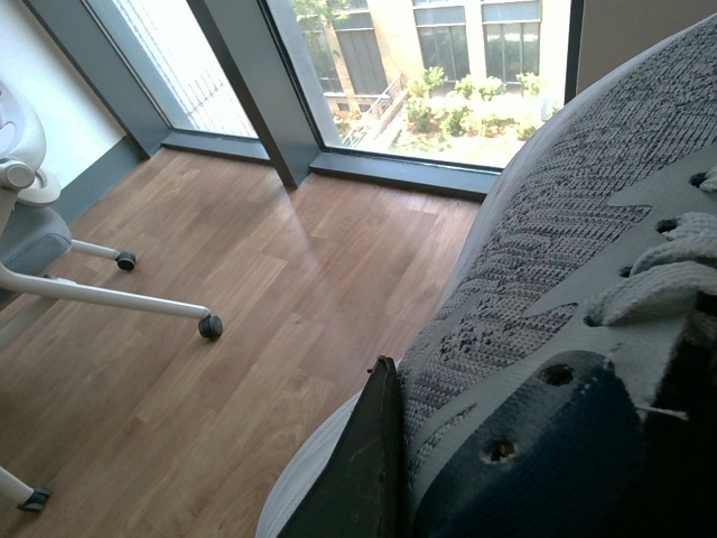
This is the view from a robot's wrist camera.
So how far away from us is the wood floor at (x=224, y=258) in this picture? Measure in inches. 51.9 inches
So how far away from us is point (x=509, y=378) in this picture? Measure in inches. 2.9 inches
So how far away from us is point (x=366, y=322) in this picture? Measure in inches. 39.7 inches
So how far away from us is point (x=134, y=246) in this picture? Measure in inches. 59.0 inches
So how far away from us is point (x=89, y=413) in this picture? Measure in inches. 41.7 inches
